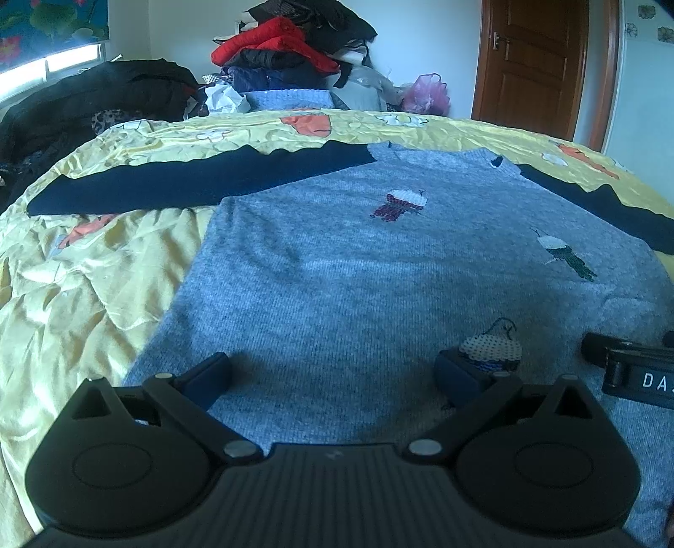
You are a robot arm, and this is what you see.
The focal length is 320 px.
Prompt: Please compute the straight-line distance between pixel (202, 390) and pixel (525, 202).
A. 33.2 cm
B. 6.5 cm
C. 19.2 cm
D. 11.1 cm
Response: A

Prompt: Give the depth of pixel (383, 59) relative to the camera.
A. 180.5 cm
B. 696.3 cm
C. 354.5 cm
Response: A

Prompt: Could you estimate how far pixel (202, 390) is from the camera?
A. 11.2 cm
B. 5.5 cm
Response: A

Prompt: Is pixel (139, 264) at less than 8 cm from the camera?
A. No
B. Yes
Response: A

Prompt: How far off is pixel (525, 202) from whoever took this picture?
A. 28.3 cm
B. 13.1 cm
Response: A

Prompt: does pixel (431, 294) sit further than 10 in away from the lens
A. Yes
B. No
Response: B

